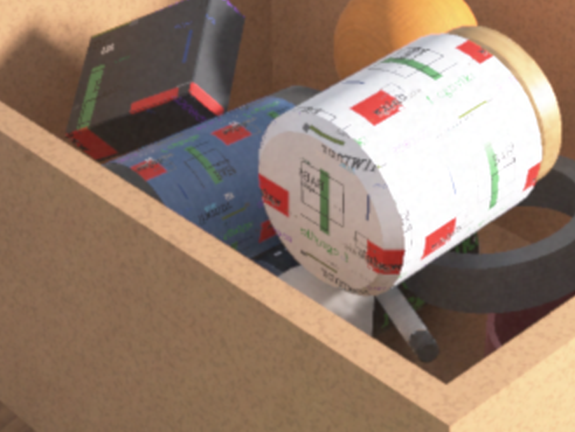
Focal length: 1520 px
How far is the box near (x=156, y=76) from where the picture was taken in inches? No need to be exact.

approx. 29 inches

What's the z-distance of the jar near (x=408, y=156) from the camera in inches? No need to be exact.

approx. 23 inches

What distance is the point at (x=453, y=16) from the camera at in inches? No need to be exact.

approx. 28 inches

